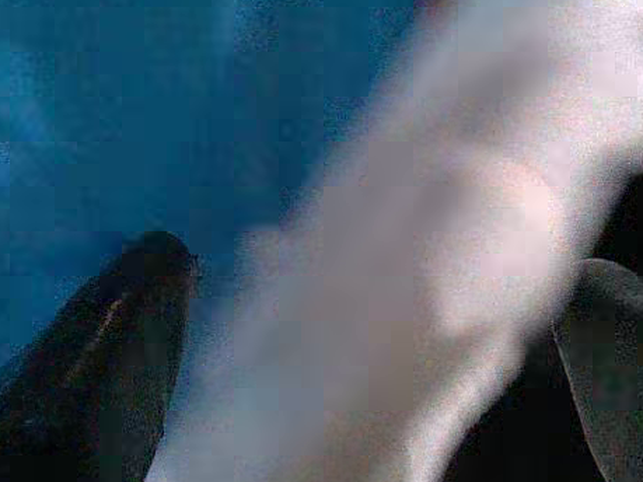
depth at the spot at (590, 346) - 0.09 m
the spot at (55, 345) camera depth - 0.07 m
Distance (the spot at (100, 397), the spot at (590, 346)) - 0.07 m
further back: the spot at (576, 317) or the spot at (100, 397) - The spot at (576, 317)
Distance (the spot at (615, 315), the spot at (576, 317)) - 0.01 m
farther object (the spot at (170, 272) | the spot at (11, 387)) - The spot at (170, 272)
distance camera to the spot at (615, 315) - 0.08 m
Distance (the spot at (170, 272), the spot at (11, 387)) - 0.03 m
